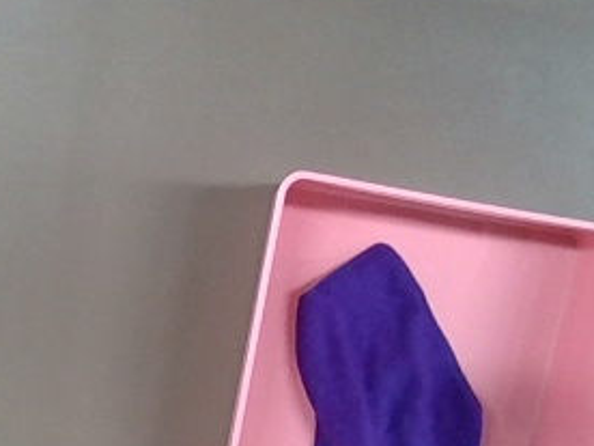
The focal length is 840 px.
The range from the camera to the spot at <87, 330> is 0.577 metres.
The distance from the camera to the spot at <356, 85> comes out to 0.591 metres.
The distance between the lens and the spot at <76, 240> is 0.572 metres.
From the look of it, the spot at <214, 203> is 0.584 metres from the camera.
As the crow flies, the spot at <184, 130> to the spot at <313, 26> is 0.111 metres.
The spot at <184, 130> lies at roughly 0.577 metres from the camera.
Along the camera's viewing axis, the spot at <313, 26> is 0.584 metres out.
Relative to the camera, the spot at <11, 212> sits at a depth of 0.564 metres.
